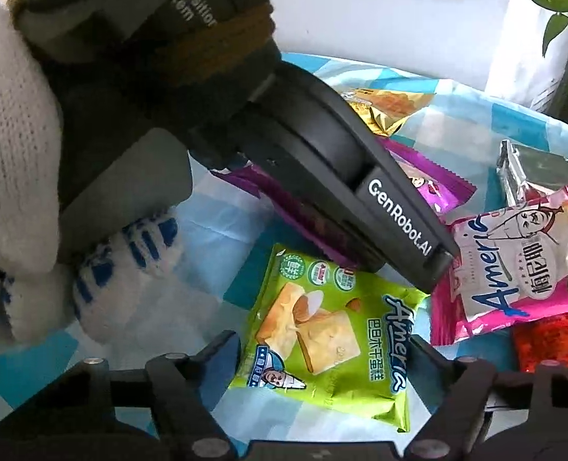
the green Ameria packet at (327, 340) depth (from camera): 12.4 cm
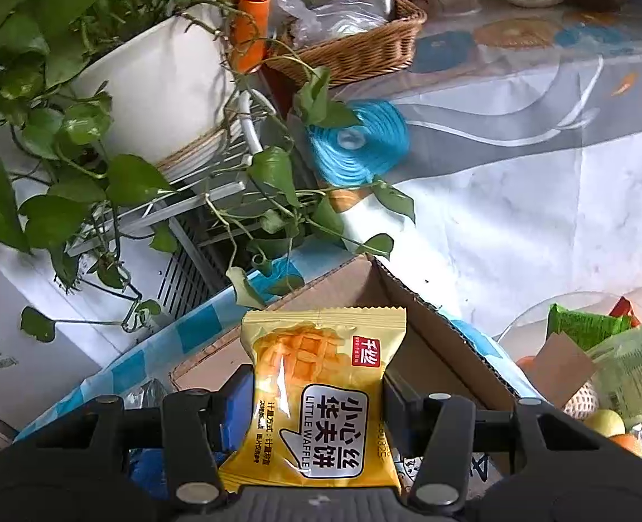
the yellow waffle packet at (326, 376) depth (from camera): 12.5 cm
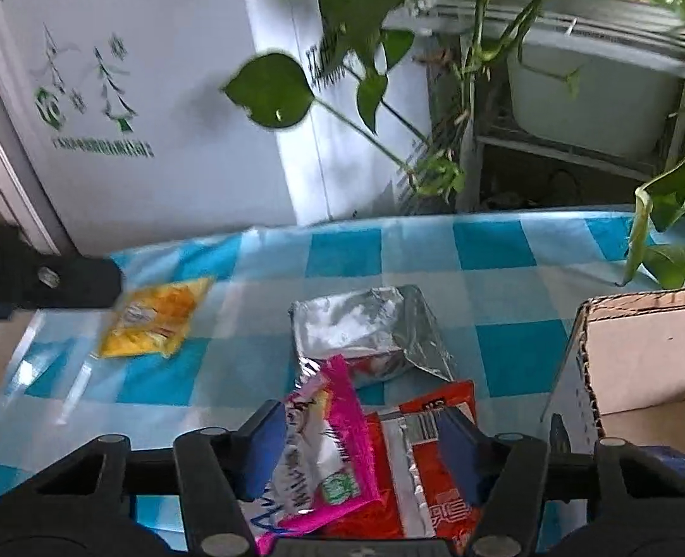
the silver packet at (370, 330) depth (from camera): 24.8 cm
